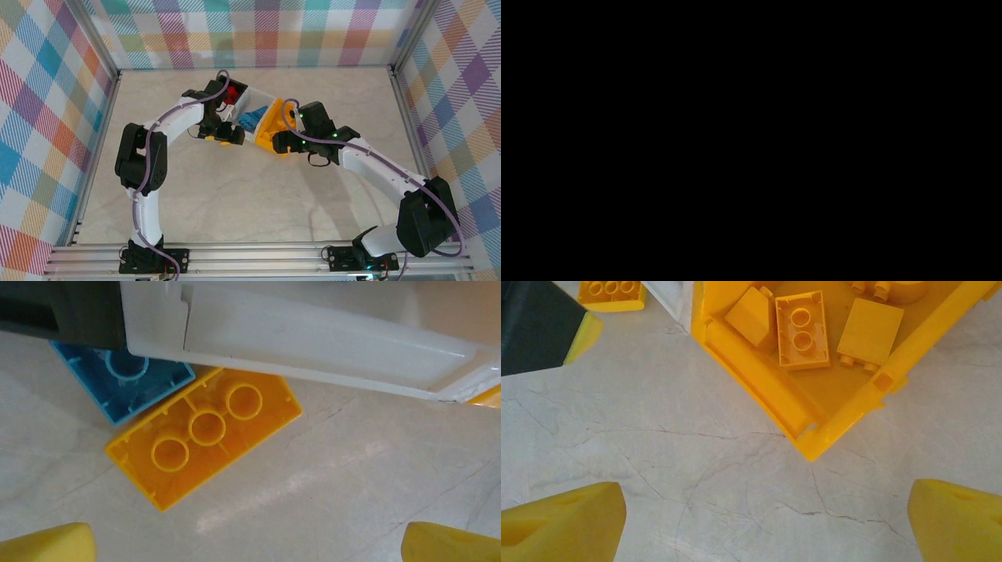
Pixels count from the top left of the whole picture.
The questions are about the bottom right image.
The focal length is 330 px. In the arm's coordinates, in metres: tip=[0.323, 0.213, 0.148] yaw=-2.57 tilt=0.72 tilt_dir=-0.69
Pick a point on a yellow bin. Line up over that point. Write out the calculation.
Yellow bin: pixel (756, 374)
Where the gripper would land: (816, 468)
Error right in the picture ≈ -0.030 m
Error up in the picture ≈ 0.059 m
Picture right, in the arm's axes = (cos(yaw), sin(yaw)) = (cos(-2.57), sin(-2.57)) = (-0.841, -0.541)
Picture up, in the arm's axes = (-sin(yaw), cos(yaw)) = (0.541, -0.841)
Move = error right × picture right + error up × picture up = -0.030 × (-0.841, -0.541) + 0.059 × (0.541, -0.841) = (0.057, -0.033) m
Goal = tip + move = (0.323, 0.213) + (0.057, -0.033) = (0.380, 0.180) m
Distance to move = √(0.057² + (-0.033)²) = 0.066 m
Already lined up (within 0.02 m)? 0.066 ≥ 0.02, so no
